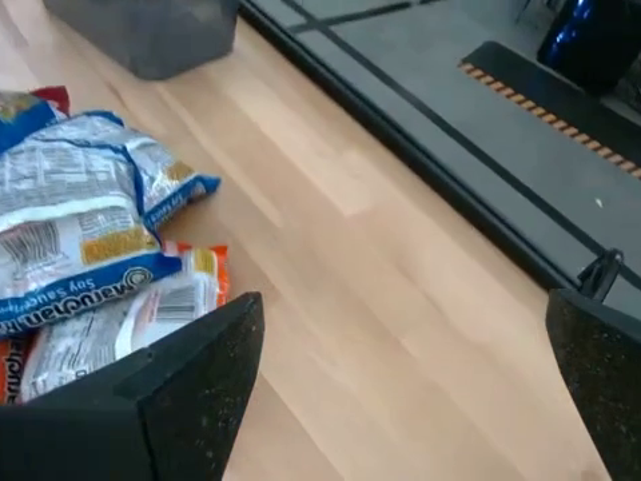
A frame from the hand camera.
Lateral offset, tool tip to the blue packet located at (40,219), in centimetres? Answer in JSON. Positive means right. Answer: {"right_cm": -18.7}
